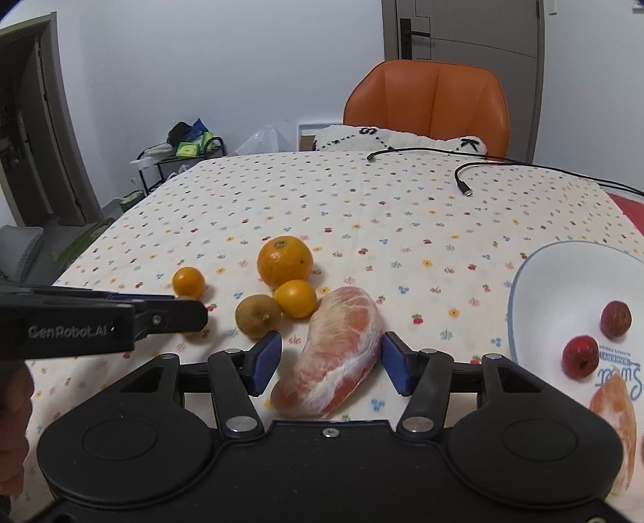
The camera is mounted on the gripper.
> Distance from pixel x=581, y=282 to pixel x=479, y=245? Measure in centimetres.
9.7
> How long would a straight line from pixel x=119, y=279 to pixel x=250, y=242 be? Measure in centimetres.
13.7
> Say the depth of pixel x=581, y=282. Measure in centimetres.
16.3
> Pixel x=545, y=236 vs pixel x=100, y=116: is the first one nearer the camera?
Yep.
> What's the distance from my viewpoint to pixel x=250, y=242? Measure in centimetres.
26.5
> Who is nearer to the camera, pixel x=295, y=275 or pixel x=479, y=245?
pixel x=295, y=275
